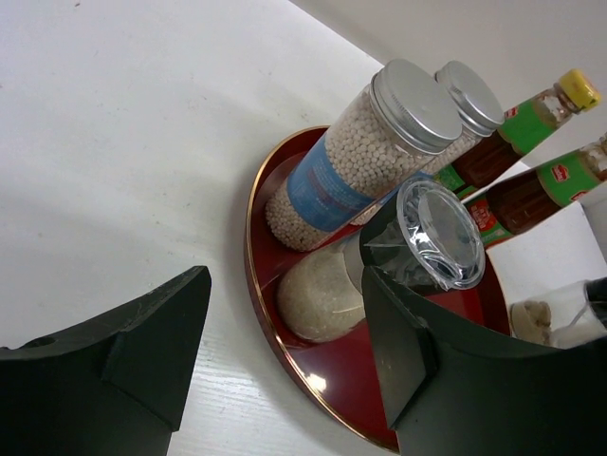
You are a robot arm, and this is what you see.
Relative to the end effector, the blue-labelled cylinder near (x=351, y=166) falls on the right.
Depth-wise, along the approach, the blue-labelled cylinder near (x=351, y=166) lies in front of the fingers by 0.089 meters.
